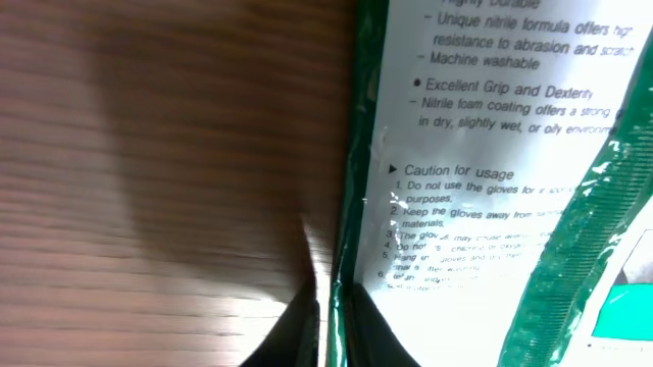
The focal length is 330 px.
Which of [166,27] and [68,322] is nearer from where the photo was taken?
[166,27]

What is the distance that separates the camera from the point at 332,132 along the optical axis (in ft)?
0.249

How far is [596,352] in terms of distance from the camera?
12.1 cm

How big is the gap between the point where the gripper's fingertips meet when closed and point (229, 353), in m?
0.036

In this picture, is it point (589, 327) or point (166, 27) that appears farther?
point (589, 327)

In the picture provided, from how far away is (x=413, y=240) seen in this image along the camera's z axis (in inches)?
3.39

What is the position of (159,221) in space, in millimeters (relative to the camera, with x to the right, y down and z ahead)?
(-41, 9, 80)

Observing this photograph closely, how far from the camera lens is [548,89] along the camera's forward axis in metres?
0.075

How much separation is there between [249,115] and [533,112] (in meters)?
0.065

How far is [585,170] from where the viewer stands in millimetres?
87

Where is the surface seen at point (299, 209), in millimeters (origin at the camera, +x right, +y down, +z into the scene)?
(-8, 6, 84)

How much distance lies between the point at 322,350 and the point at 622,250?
9.7 centimetres

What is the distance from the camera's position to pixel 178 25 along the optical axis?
6.3cm

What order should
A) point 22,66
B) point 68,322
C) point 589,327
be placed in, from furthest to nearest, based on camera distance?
point 589,327 > point 68,322 > point 22,66

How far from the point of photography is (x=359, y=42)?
67mm

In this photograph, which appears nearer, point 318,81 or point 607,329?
point 318,81

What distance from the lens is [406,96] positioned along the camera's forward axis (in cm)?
7.2

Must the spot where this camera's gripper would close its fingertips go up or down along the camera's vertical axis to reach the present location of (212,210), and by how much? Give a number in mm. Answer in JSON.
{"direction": "up", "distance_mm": 27}

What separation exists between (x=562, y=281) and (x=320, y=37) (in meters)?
0.103

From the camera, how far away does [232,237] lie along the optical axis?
0.085 metres

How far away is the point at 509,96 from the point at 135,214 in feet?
0.299

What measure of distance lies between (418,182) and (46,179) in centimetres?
8.4

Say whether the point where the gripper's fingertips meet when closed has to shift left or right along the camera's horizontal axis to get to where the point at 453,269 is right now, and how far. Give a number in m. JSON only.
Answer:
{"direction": "right", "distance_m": 0.036}

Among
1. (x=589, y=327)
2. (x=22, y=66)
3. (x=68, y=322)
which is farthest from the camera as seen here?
(x=589, y=327)

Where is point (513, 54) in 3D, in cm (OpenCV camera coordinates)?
(4.0, -2.8, 7.0)

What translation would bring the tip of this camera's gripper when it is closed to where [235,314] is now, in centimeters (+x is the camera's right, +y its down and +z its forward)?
(-2.6, 0.4, 0.0)
